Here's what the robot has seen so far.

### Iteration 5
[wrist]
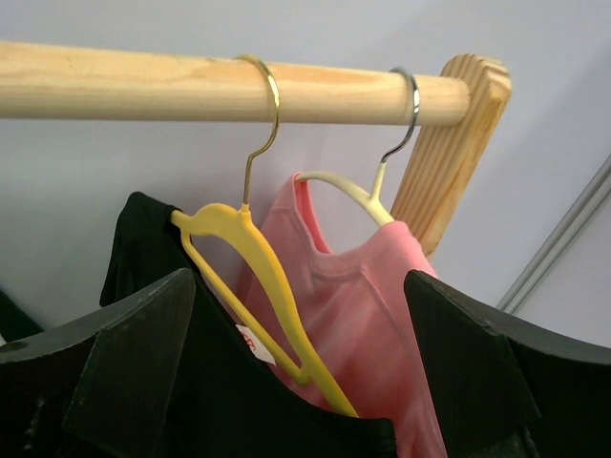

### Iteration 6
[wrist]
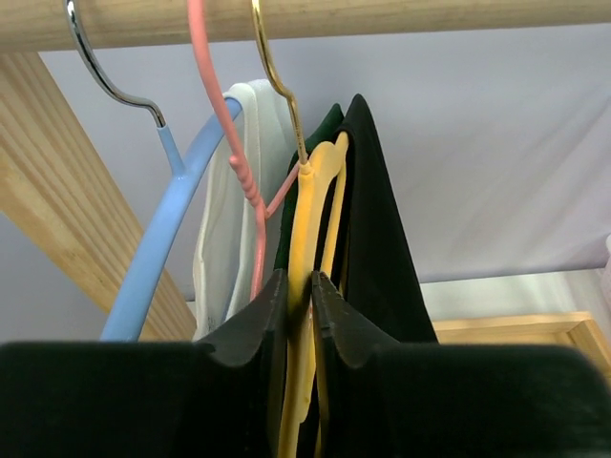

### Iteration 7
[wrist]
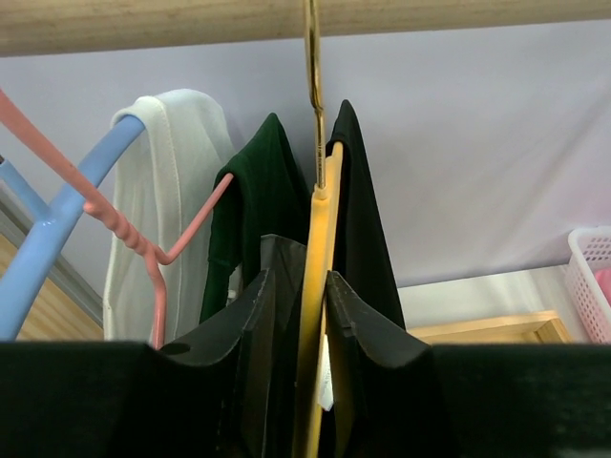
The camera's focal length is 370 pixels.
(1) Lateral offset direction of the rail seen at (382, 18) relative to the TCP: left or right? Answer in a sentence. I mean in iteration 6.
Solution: In the photo, the rail seen at (382, 18) is found to the right of the gripper.
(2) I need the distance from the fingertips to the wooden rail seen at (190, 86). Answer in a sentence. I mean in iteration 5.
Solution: Distance from the claw tips to the wooden rail seen at (190, 86) is estimated at 9.5 centimeters.
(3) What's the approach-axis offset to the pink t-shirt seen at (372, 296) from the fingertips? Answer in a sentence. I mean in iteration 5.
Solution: The axial distance from the jaws to the pink t-shirt seen at (372, 296) is 3.4 centimeters.
